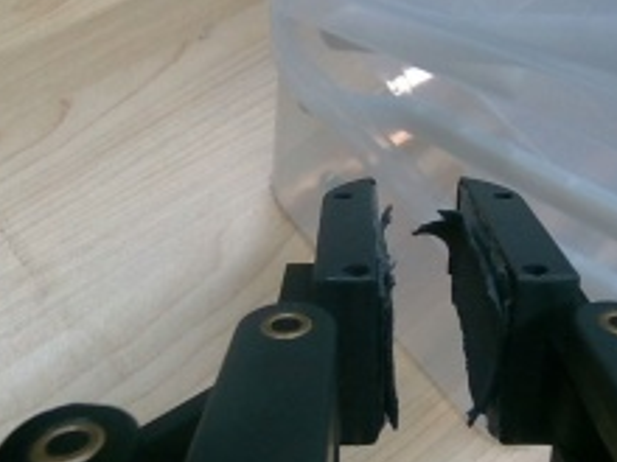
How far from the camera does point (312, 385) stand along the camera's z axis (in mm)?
66

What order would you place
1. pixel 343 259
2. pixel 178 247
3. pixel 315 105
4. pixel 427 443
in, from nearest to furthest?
1. pixel 343 259
2. pixel 315 105
3. pixel 427 443
4. pixel 178 247

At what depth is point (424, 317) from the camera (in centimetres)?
26.3

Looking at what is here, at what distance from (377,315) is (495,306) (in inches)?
0.68

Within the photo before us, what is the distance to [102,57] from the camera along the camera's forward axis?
30.7cm

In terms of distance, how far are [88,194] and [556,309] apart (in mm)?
236

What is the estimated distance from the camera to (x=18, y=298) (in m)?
0.253

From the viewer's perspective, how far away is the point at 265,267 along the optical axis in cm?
26.7

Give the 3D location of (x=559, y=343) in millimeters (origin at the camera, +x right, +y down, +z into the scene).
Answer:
(33, 15, 77)

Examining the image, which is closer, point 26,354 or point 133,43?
point 26,354

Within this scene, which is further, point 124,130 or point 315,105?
point 124,130

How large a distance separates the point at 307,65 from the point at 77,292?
13.6cm

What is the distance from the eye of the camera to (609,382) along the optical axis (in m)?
0.062

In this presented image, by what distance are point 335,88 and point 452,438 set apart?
0.148m

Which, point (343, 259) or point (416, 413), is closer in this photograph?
point (343, 259)

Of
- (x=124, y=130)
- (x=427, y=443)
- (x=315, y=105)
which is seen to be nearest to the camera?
(x=315, y=105)

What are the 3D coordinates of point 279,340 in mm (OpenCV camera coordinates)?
(-3, 13, 74)

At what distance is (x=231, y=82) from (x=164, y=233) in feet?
0.286

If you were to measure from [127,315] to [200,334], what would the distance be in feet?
0.099

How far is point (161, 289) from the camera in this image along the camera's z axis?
10.22 inches

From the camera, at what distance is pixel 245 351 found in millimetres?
72

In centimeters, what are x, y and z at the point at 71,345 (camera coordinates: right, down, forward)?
(-9.1, 4.5, 24.7)

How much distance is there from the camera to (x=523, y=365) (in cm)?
8.1
